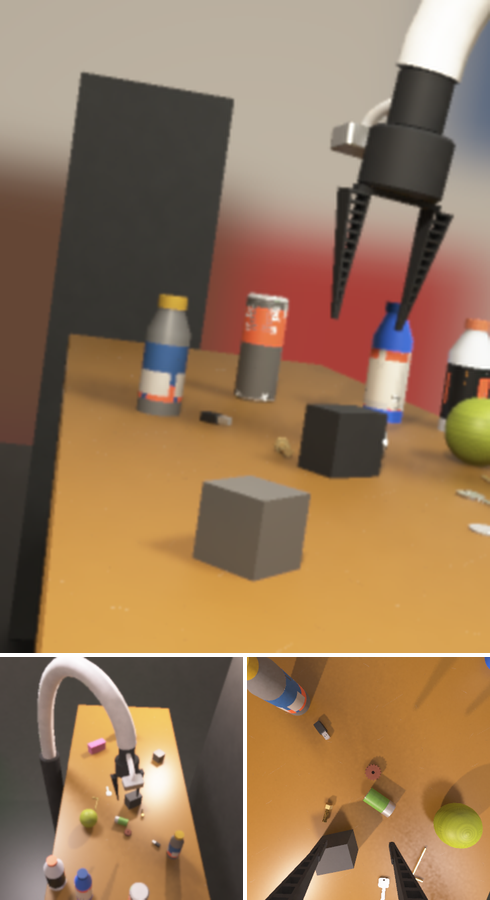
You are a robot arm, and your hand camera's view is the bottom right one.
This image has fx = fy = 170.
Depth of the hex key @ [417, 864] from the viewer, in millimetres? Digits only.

297

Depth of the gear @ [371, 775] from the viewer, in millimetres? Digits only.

277

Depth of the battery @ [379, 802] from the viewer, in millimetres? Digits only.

267

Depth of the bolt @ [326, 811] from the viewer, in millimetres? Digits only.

292

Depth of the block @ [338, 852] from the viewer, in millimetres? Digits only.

251

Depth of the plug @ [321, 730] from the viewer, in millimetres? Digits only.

276

